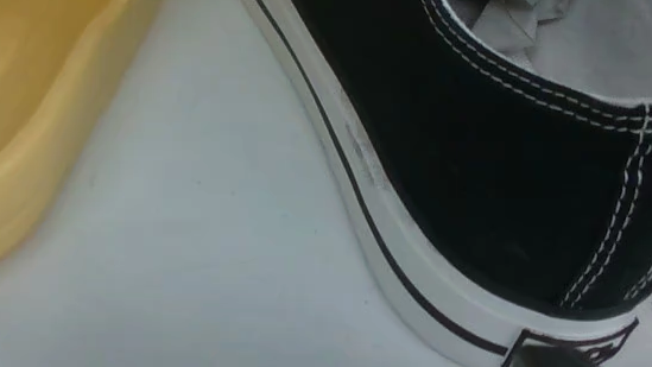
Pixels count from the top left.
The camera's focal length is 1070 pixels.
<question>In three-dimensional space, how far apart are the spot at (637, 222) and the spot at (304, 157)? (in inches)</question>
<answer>4.0 in</answer>
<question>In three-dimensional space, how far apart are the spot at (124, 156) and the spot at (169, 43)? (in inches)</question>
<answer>1.9 in</answer>
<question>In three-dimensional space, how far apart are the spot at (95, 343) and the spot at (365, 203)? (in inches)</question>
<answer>3.0 in</answer>
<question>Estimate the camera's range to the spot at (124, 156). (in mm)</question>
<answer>276 mm</answer>
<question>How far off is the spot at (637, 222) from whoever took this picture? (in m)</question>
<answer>0.217 m</answer>
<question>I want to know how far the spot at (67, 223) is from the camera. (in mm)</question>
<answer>258 mm</answer>
